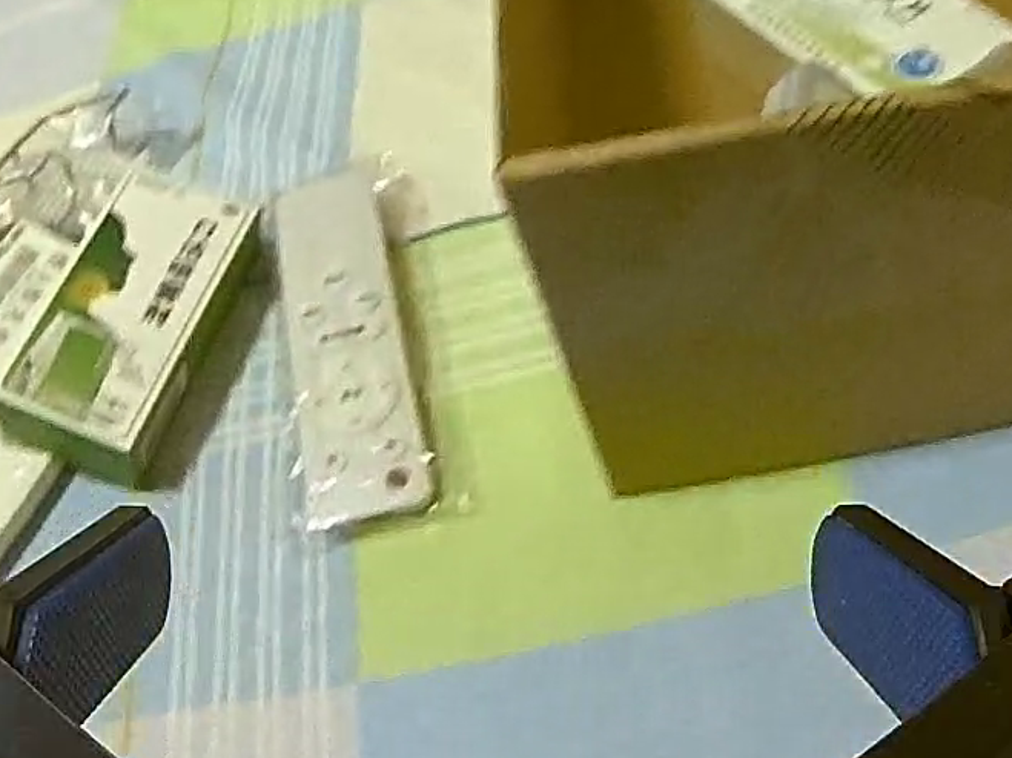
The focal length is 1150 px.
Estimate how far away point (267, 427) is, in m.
0.381
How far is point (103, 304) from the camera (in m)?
0.384
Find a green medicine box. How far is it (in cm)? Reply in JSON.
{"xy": [115, 324], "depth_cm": 38.0}
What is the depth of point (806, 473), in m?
0.312
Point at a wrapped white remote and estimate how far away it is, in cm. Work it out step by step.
Position in the image: (355, 364)
Opposite edges: (288, 356), (407, 339)
Span in the image = √((407 − 288)² + (356 − 339)²) = 120 px
Physical span ≈ 4.1 cm
Distance = focal length × physical span ÷ span in the image = 1150 × 4.1 ÷ 120 = 39.3 cm
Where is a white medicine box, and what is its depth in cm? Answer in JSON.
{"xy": [851, 20], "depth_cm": 40.1}
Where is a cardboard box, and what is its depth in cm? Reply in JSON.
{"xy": [931, 240], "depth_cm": 24.7}
